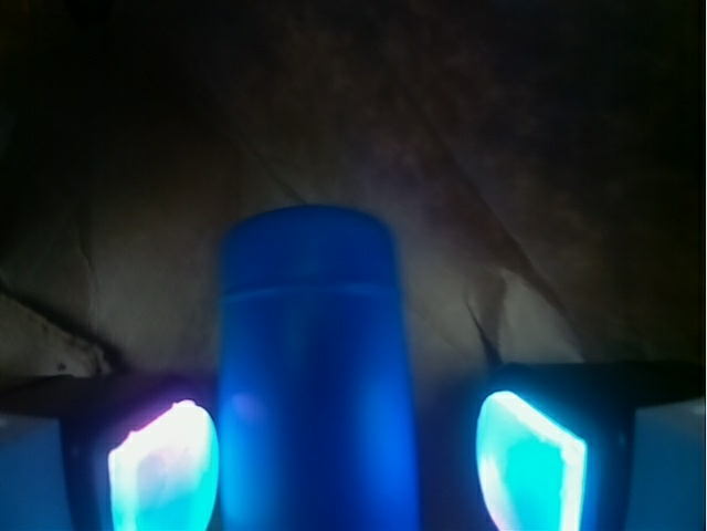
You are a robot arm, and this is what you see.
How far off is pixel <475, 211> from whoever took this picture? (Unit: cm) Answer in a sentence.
Judging by eye, pixel <475, 211> is 8.2 centimetres from the camera.
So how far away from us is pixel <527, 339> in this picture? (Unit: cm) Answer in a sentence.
From the viewpoint of this photo, pixel <527, 339> is 8.2 centimetres away.
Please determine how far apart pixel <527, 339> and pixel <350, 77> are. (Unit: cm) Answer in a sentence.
Measured in 3D, the distance from pixel <527, 339> to pixel <350, 77> is 7.1 centimetres.
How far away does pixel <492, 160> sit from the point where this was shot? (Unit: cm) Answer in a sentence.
The range from the camera to pixel <492, 160> is 8.1 centimetres.
